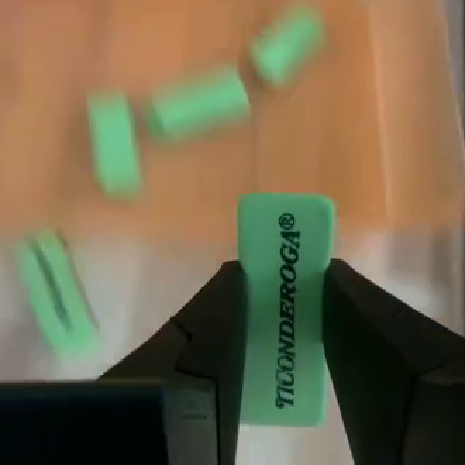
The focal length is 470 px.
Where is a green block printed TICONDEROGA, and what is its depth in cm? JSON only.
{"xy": [283, 262], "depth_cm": 10.1}
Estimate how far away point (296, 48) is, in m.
0.27
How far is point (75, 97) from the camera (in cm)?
26.3
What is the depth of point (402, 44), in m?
0.30
